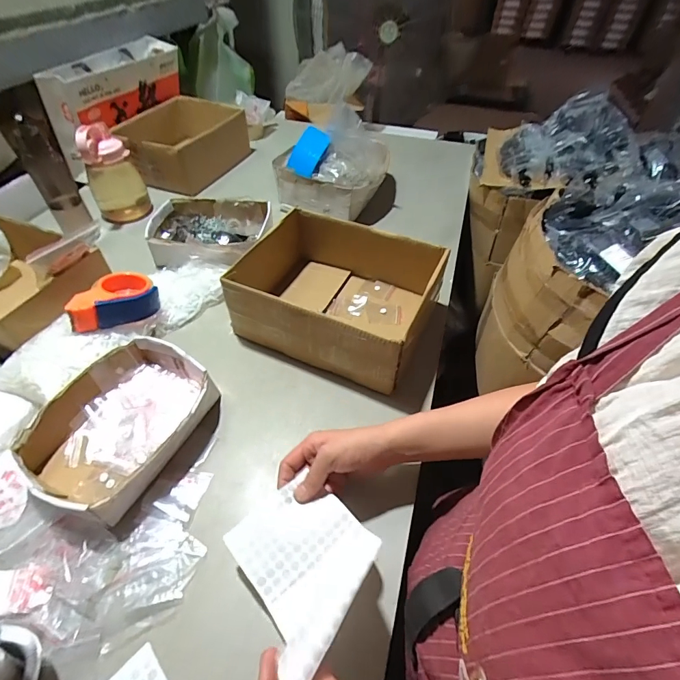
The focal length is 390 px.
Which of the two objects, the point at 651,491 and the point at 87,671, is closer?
the point at 651,491

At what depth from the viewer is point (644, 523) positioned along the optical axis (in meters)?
0.170

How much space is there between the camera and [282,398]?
23.99 inches

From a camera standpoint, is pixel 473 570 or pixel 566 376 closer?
pixel 566 376

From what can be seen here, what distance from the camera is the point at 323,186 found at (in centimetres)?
88.9

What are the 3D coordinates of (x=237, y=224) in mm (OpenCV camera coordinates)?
(-237, -269, 894)

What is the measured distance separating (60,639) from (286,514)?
0.259 meters

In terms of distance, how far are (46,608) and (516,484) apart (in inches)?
19.86

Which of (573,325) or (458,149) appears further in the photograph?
(458,149)

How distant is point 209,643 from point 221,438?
23.5 centimetres

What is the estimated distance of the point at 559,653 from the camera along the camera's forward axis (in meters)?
0.183

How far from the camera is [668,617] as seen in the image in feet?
0.491

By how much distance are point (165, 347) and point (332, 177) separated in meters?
0.606

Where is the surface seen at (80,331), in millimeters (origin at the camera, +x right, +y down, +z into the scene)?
(-418, -14, 621)

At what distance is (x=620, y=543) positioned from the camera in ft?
0.555

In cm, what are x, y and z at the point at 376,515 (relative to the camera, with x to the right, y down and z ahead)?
(4.6, 22.1, 48.7)

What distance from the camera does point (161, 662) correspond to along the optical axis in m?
0.389

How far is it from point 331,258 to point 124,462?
499 millimetres

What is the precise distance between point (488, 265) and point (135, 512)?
3.211ft

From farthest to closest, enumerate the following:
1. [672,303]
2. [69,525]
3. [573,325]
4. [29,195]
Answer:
[29,195], [573,325], [69,525], [672,303]

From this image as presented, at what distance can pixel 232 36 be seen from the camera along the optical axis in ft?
4.865

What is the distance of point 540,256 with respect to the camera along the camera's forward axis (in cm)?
70.1

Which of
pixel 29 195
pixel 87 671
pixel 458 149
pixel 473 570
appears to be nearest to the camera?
pixel 473 570
